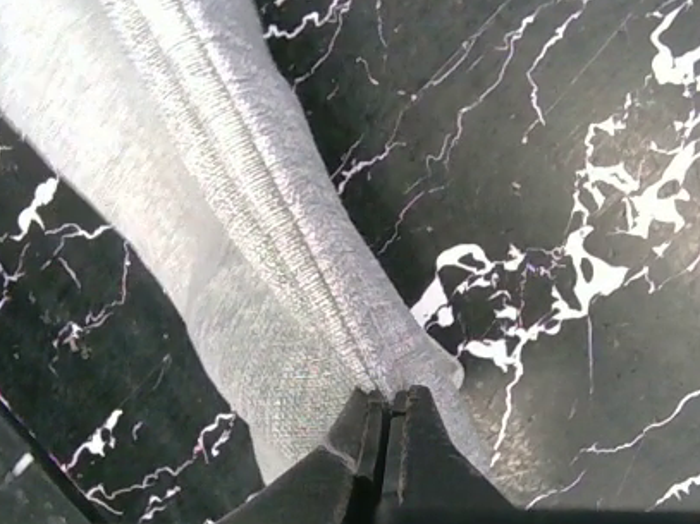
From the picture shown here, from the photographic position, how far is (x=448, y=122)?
297 millimetres

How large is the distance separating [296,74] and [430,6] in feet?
0.201

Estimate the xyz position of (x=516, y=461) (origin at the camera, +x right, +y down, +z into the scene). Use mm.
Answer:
(68, 81, 295)

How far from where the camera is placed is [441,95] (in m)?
0.298

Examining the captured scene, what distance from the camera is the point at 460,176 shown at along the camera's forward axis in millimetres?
297

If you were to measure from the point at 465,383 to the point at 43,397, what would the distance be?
0.201 metres

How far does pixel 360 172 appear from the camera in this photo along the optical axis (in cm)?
31.0

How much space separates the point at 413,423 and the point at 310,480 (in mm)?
28

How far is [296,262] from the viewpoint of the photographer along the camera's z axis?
0.154 m

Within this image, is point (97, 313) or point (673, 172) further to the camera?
point (97, 313)

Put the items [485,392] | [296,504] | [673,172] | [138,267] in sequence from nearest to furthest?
1. [296,504]
2. [673,172]
3. [485,392]
4. [138,267]

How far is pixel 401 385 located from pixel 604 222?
166 mm

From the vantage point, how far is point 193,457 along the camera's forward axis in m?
0.340

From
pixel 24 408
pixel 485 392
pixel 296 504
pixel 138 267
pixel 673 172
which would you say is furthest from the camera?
pixel 24 408

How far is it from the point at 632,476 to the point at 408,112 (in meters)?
0.171

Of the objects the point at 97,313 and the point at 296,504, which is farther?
the point at 97,313

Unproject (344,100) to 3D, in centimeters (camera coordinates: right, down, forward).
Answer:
(-0.1, -6.5, 31.1)

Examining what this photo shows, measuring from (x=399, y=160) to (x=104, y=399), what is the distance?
0.176 meters

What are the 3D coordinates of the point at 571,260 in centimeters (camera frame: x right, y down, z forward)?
(8.7, -0.1, 28.4)

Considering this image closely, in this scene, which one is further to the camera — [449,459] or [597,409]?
[597,409]

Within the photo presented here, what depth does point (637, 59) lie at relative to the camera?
0.903 ft

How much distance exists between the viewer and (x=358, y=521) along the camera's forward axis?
8.5cm

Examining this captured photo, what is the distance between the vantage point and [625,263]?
0.279 meters
